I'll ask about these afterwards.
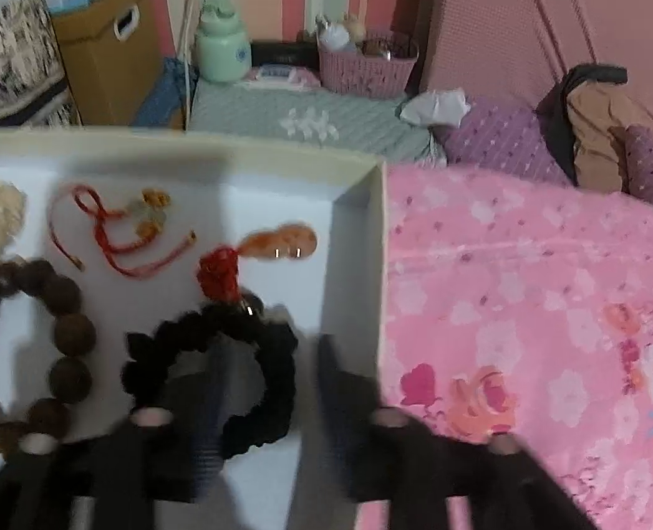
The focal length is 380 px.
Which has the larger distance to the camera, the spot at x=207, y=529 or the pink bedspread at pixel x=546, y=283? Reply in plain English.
I'd go with the pink bedspread at pixel x=546, y=283.

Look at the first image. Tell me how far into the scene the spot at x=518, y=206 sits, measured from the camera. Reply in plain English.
Roughly 20.1 centimeters.

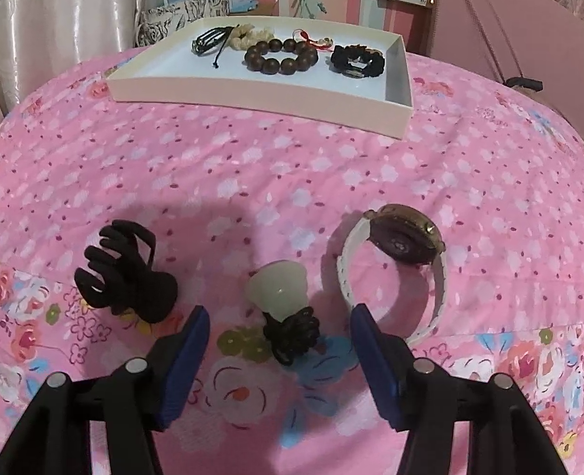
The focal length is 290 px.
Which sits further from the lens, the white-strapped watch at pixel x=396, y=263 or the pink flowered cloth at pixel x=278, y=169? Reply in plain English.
That would be the pink flowered cloth.

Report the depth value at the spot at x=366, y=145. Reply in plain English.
I'd estimate 22.5 centimeters.

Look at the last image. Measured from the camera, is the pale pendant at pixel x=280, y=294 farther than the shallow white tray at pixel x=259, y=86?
No.

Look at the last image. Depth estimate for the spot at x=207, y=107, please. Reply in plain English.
Approximately 25.6 centimeters.

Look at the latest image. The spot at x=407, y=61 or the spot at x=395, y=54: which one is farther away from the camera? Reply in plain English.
The spot at x=395, y=54 is deeper.

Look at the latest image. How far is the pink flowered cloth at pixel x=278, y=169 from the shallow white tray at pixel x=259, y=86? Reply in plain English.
roughly 8.6 centimeters

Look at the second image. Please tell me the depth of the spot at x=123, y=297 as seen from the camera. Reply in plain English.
Its depth is about 11.7 centimeters.

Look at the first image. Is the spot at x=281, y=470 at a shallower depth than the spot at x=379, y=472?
No.

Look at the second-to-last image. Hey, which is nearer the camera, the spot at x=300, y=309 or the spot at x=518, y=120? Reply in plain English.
The spot at x=300, y=309 is closer to the camera.

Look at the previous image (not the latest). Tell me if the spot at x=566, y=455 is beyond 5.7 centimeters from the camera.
Yes.

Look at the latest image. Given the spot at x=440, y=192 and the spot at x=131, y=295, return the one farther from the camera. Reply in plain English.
The spot at x=440, y=192 is further away.

